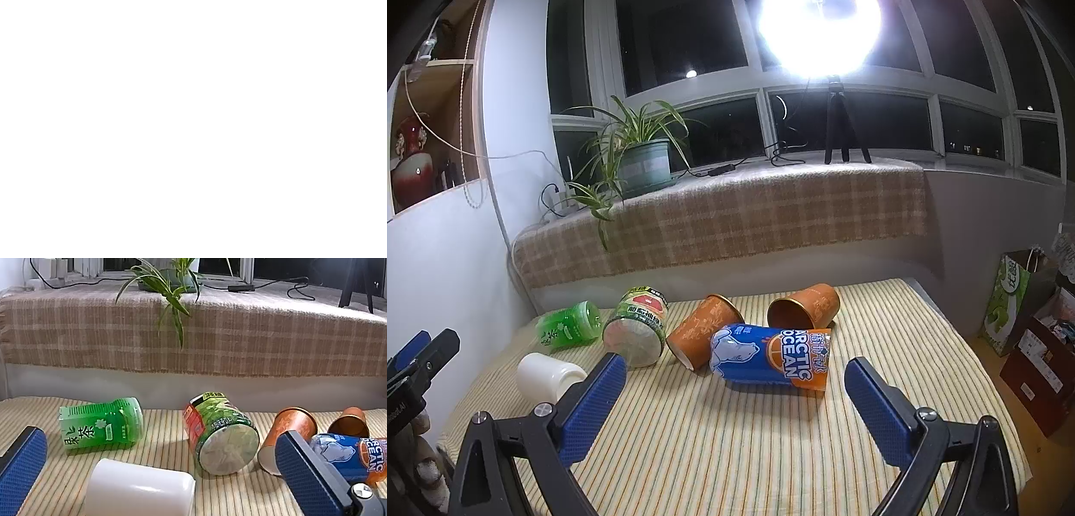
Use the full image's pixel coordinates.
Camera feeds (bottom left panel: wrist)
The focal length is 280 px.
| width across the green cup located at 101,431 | 6.0 cm. |
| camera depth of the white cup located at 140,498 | 22.0 cm. |
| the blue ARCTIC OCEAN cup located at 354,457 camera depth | 26.7 cm. |
